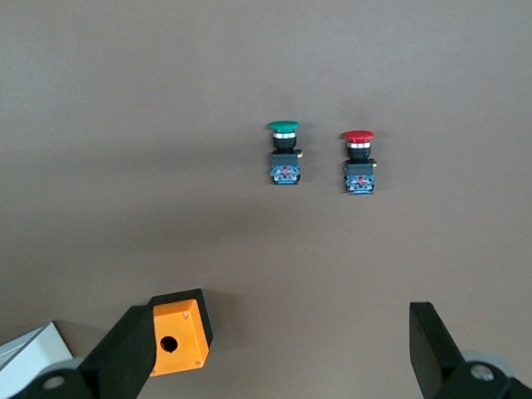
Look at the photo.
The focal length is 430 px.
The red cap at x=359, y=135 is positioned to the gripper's right.
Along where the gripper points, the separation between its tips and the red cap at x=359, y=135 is 380 millimeters.
